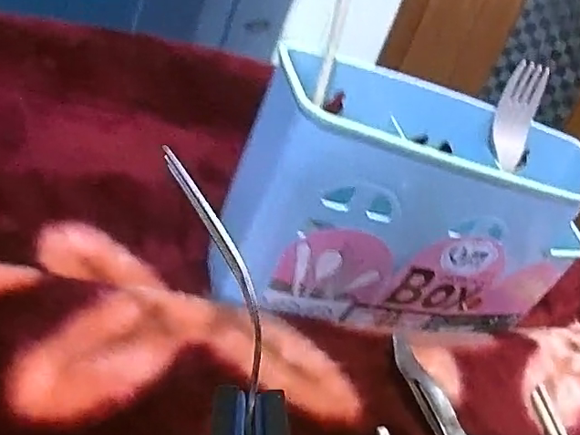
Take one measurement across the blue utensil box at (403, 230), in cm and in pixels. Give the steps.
Actual size ≈ 12.2 cm
Edge pixels: (378, 325), (442, 87)
Apparent size = √((442 − 378)² + (325 − 87)²) = 246 px
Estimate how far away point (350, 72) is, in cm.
24.3
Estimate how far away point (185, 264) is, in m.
0.29
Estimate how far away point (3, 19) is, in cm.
43.2
